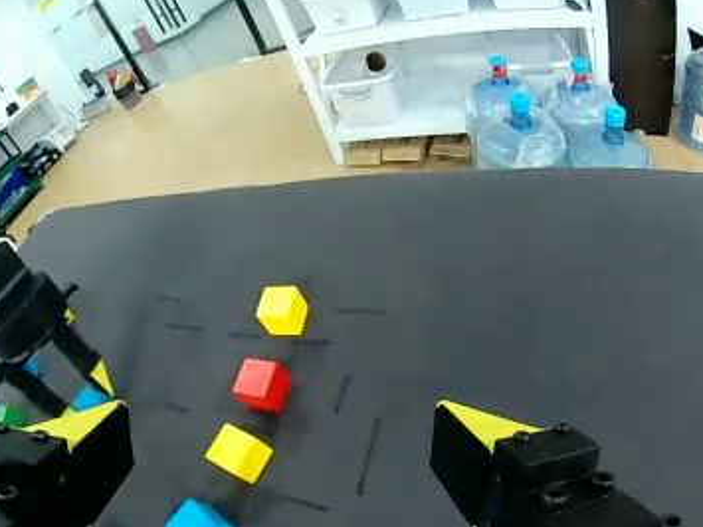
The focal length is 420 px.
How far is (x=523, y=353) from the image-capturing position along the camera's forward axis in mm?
284

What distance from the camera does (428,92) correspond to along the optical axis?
1705 mm

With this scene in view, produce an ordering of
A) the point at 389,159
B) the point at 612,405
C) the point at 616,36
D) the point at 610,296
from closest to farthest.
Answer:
the point at 612,405
the point at 610,296
the point at 616,36
the point at 389,159

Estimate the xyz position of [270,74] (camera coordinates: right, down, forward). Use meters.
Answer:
(-0.612, -1.511, 3.048)

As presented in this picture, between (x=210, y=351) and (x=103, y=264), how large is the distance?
0.281 m

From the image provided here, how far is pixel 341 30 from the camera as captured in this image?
4.530 feet

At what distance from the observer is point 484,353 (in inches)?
11.57

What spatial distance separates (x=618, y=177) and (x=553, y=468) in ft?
1.318

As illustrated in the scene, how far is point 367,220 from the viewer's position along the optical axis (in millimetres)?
423

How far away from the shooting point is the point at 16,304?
225 millimetres

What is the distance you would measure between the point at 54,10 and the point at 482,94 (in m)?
5.018

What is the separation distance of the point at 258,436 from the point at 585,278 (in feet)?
0.946

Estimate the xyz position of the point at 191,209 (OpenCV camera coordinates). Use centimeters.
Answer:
(-21.7, -7.5, 53.9)

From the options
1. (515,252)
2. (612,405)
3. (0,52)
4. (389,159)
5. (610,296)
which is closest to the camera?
(612,405)

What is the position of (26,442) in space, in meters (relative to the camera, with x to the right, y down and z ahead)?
(-0.062, 0.036, 0.058)

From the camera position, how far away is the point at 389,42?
133.2 cm

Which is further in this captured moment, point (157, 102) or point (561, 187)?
point (157, 102)

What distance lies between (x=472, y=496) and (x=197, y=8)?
14.208 ft

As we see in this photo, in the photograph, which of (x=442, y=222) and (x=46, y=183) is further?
(x=46, y=183)

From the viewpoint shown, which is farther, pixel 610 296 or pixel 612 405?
pixel 610 296

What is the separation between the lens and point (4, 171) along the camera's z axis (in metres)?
3.074

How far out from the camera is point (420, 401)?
0.284m

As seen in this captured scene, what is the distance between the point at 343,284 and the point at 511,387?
0.572 ft
